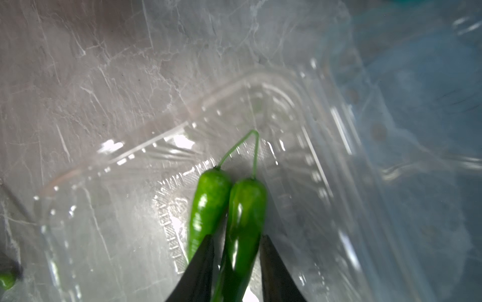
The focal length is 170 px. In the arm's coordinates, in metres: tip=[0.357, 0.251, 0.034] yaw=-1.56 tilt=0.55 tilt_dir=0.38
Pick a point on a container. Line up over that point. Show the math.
Container: pixel (369, 170)
Going straight down, the gripper lands at: (236, 244)
Gap right in the image ≈ 0.076 m
Gap up in the image ≈ 0.039 m
Image right, in the arm's axes = (cos(yaw), sin(yaw)) = (cos(-1.56), sin(-1.56)) = (0.011, -1.000)
Image up, in the arm's axes = (-sin(yaw), cos(yaw)) = (1.000, 0.011)
Move = gap right * image right + gap up * image up = 0.076 * (0.011, -1.000) + 0.039 * (1.000, 0.011) = (0.040, -0.076) m
Target = tip + move = (0.357, 0.251) + (0.040, -0.076) = (0.397, 0.175) m
Distance to move = sqrt(0.040^2 + (-0.076)^2) = 0.086 m
Lined up before the move (within 0.02 m)? 0.086 >= 0.02, so no
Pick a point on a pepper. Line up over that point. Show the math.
Pepper: pixel (248, 196)
Going straight down, the gripper lands at: (236, 244)
Gap right in the image ≈ 0.005 m
Gap up in the image ≈ 0.024 m
Image right, in the arm's axes = (cos(yaw), sin(yaw)) = (cos(-1.56), sin(-1.56)) = (0.011, -1.000)
Image up, in the arm's axes = (-sin(yaw), cos(yaw)) = (1.000, 0.011)
Move = gap right * image right + gap up * image up = 0.005 * (0.011, -1.000) + 0.024 * (1.000, 0.011) = (0.024, -0.005) m
Target = tip + move = (0.357, 0.251) + (0.024, -0.005) = (0.381, 0.246) m
Distance to move = sqrt(0.024^2 + (-0.005)^2) = 0.025 m
Lined up before the move (within 0.02 m)? 0.025 >= 0.02, so no
